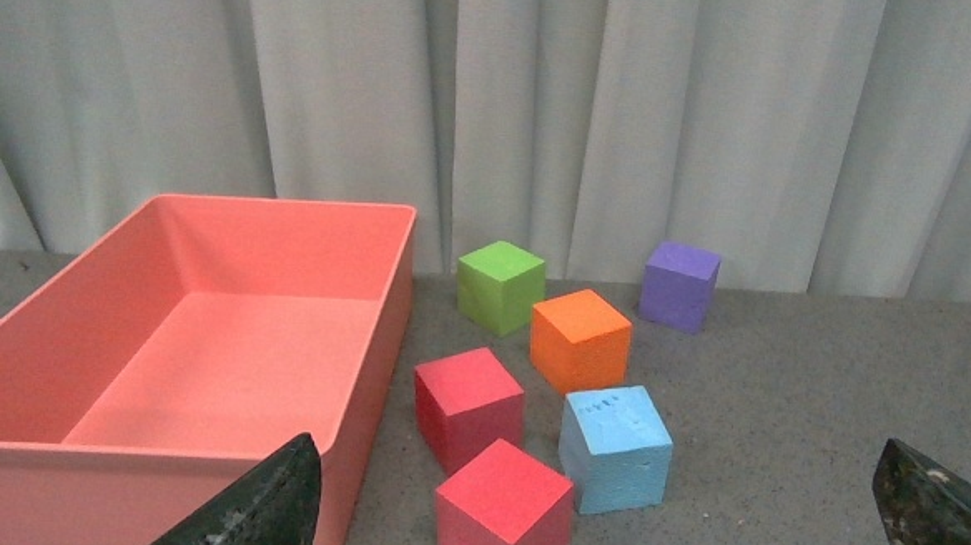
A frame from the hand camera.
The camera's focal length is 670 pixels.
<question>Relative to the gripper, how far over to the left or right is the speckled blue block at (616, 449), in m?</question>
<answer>0.04 right</answer>
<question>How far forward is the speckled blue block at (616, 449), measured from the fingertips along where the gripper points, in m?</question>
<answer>0.25</answer>
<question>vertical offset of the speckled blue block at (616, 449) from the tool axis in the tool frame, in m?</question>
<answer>0.20 down</answer>
